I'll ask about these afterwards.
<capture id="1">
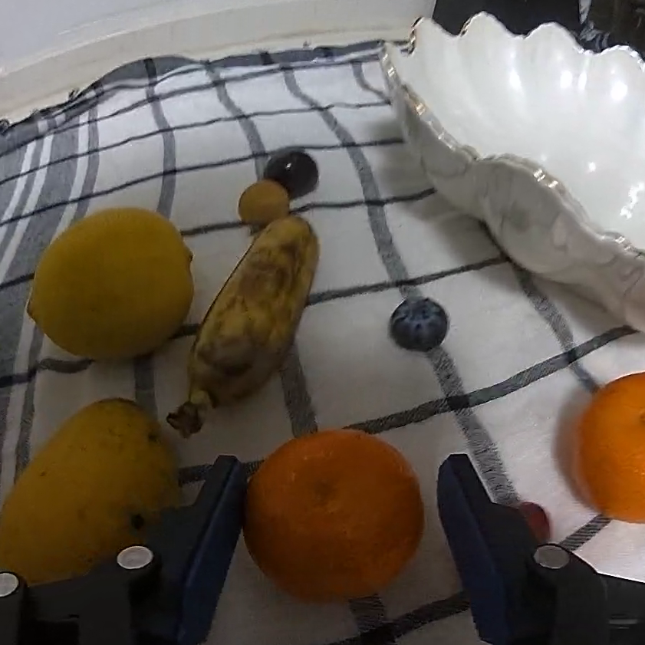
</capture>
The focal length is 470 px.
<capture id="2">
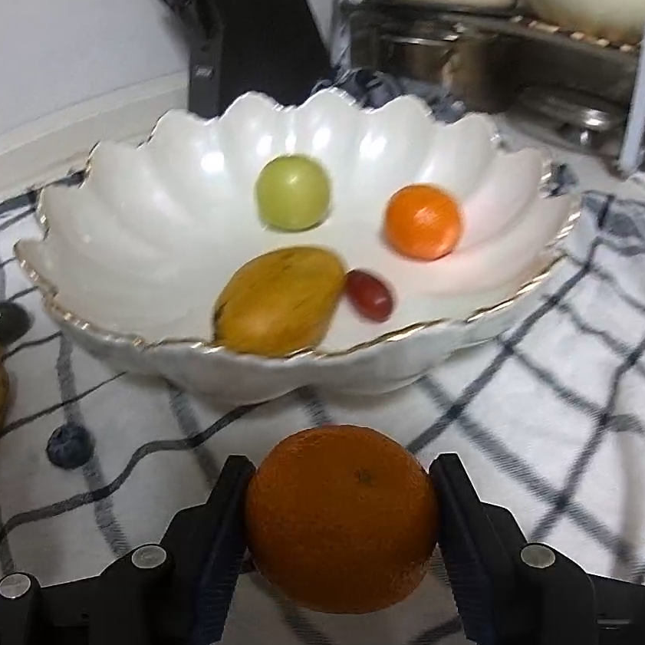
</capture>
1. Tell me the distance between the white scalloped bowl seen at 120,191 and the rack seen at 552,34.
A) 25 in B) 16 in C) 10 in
B
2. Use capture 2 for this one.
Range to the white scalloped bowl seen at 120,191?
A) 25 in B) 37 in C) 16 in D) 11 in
D
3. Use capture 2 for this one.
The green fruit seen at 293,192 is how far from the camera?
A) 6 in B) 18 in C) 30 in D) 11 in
D
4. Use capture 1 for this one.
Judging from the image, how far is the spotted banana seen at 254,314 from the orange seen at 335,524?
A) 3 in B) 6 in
A
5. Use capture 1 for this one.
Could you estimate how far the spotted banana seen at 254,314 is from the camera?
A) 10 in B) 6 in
B
